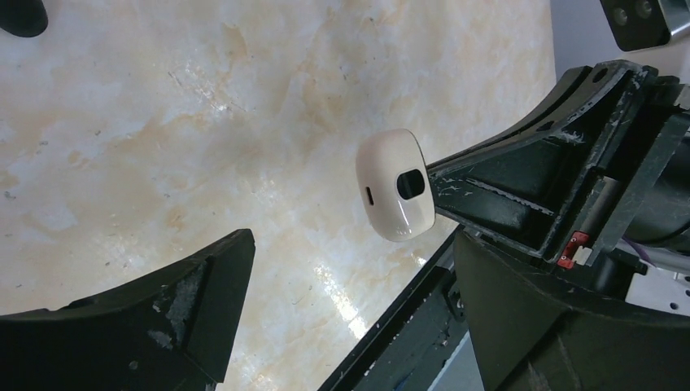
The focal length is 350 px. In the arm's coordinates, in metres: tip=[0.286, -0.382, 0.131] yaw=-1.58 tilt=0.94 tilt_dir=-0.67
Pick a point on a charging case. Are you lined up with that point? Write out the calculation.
Charging case: pixel (391, 167)
Where the gripper would land if it went straight down: (241, 200)
Gap right in the picture ≈ 0.029 m
Gap up in the picture ≈ 0.029 m
Picture right, in the arm's axes = (cos(yaw), sin(yaw)) = (cos(-1.58), sin(-1.58)) = (-0.009, -1.000)
Picture up, in the arm's axes = (-sin(yaw), cos(yaw)) = (1.000, -0.009)
Move = gap right · picture right + gap up · picture up = 0.029 · (-0.009, -1.000) + 0.029 · (1.000, -0.009) = (0.029, -0.029) m
New position = tip + move = (0.286, -0.382) + (0.029, -0.029) = (0.315, -0.411) m
Length of the move = √(0.029² + (-0.029)²) = 0.041 m
Lined up (within 0.02 m)? 0.041 ≥ 0.02, so no
